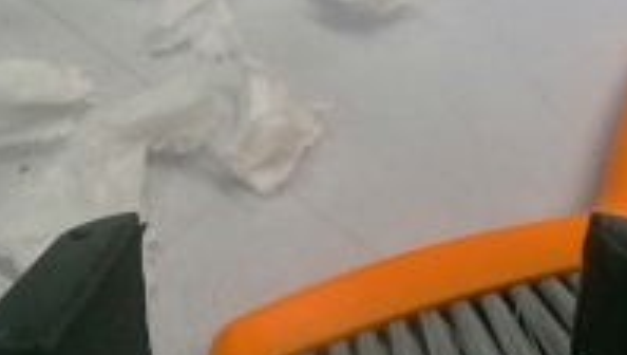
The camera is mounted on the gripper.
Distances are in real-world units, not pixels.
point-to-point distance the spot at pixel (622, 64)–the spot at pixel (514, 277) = 11 cm
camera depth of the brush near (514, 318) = 16 cm
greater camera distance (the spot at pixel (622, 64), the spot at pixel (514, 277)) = The spot at pixel (622, 64)
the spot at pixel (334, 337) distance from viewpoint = 15 cm
